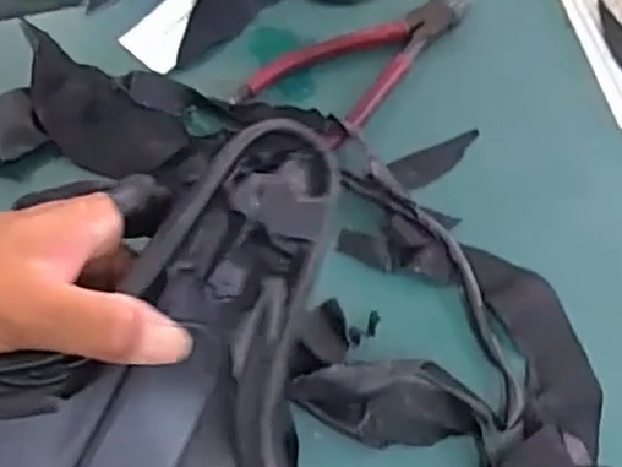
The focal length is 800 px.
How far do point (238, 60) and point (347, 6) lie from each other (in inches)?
2.92

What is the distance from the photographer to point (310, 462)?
0.354 metres

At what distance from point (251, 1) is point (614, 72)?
20.6 cm

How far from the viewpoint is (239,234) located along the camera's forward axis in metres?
0.293

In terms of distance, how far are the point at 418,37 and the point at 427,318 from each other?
15.7 cm

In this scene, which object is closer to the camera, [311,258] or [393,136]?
[311,258]

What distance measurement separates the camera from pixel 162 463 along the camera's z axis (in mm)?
281

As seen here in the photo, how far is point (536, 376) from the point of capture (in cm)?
37.9

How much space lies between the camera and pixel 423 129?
42.9cm

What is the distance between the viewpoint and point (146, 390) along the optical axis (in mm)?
284

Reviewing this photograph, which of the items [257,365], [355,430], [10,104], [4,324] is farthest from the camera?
[10,104]

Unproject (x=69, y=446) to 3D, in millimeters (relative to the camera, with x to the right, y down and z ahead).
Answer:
(-86, 75, 277)

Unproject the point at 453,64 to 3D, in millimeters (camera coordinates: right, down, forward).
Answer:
(78, -93, 442)

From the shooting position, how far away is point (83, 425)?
0.914ft

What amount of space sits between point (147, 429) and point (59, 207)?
0.086 metres

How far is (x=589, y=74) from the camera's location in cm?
45.5

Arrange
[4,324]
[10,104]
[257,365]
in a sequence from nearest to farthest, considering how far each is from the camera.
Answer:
[4,324]
[257,365]
[10,104]

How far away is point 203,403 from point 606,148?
0.892 feet

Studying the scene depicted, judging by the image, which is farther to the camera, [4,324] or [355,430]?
[355,430]

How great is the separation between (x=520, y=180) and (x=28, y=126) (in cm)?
25.5

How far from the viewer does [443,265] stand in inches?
15.48

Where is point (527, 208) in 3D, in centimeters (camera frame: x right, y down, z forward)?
(11.0, -1.3, 41.9)

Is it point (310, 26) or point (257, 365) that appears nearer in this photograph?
point (257, 365)
